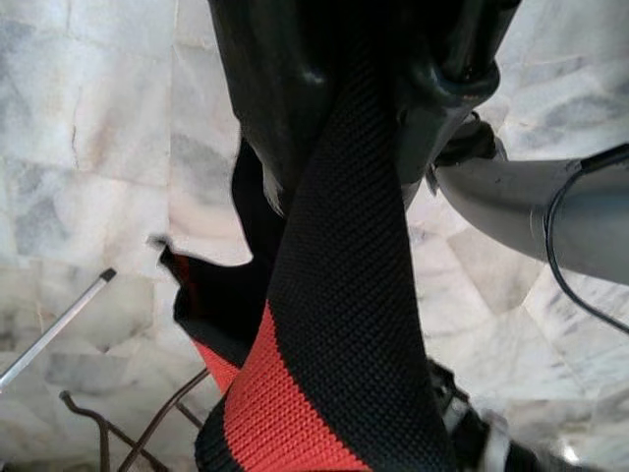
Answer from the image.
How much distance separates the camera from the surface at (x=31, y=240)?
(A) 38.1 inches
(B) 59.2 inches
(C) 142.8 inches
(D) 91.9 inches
A
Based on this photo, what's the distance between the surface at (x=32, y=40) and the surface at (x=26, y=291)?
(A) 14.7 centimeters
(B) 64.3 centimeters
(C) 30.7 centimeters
B
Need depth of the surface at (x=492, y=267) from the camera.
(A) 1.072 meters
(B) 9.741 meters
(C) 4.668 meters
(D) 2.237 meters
A
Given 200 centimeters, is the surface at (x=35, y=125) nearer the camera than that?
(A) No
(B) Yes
B
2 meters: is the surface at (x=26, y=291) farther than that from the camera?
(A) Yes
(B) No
B
